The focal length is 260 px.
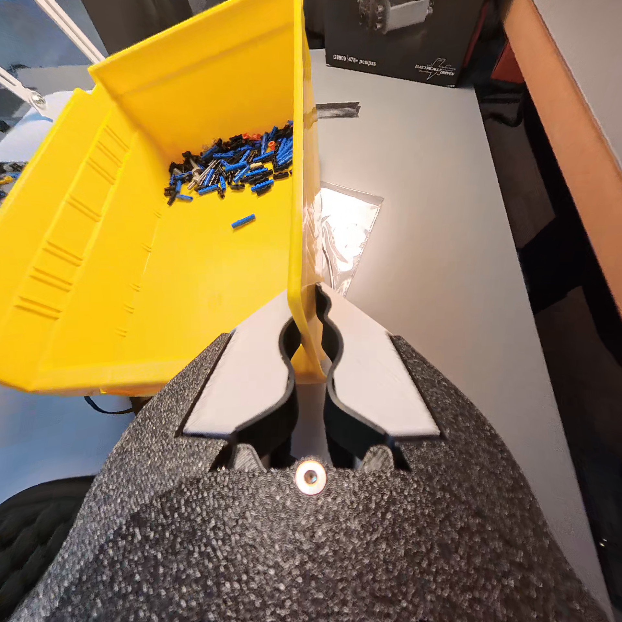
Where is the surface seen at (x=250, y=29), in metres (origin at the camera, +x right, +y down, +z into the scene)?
(-0.053, -0.245, 0.227)

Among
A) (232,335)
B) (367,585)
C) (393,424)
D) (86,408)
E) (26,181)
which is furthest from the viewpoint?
(86,408)

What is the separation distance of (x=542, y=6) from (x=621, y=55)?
0.301ft

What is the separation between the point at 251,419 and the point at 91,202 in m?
0.258

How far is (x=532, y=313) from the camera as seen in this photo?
0.715 ft

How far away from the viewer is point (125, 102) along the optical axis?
0.263 meters

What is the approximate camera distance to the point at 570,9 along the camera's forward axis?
0.742 feet

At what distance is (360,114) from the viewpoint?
1.111 feet

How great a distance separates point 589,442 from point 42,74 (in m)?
0.880

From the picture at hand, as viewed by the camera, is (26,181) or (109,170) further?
(109,170)

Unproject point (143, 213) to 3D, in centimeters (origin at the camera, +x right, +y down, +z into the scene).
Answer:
(-17.2, -10.0, 26.8)

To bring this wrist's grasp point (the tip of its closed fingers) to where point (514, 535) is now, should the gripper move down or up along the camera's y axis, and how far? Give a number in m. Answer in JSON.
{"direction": "down", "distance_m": 0.055}

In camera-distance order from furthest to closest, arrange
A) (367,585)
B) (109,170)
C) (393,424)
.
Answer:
(109,170) > (393,424) > (367,585)

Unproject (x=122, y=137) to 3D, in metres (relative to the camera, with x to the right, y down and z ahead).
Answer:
(-0.187, -0.172, 0.259)

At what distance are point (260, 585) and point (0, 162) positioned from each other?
0.583 m

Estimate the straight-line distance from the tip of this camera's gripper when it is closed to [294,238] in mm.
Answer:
48

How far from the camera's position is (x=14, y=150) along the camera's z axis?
0.366m

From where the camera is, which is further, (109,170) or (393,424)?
(109,170)

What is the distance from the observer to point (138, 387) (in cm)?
15.0

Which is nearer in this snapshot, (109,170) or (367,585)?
(367,585)

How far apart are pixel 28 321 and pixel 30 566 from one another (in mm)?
148

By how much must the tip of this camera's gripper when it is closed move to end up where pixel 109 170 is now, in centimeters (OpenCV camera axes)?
(-18.5, -11.4, 8.7)

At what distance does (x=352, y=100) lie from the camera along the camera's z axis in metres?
0.352

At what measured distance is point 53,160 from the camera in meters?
0.198

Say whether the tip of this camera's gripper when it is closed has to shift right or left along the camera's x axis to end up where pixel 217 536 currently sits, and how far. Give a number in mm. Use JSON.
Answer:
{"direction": "left", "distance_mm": 16}

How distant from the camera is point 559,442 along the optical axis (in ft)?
0.573

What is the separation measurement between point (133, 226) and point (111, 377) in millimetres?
171
